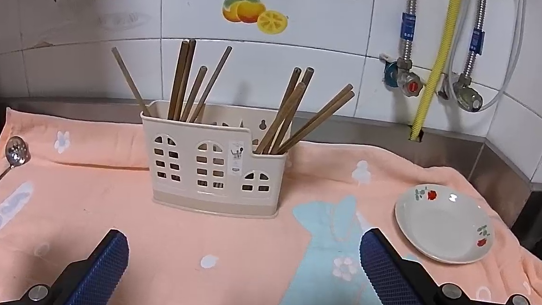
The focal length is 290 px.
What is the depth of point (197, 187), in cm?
39.6
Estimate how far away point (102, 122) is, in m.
0.48
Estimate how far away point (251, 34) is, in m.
0.42
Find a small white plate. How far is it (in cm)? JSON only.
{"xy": [439, 220], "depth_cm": 39.0}
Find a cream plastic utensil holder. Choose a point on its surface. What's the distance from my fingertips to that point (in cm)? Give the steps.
Where the fingertips would meet: pixel (244, 231), depth ~ 12.9 cm
Cream plastic utensil holder: pixel (207, 167), depth ~ 37.6 cm
Forward = object depth - fingertip depth = 37.6 - 12.9 = 24.7 cm
Right of the fingertips ~ -4.5 cm
Down from the fingertips ~ -1.5 cm
Total distance = sqrt(forward**2 + right**2 + down**2) = sqrt(24.7**2 + (-4.5)**2 + (-1.5)**2) = 25.2 cm
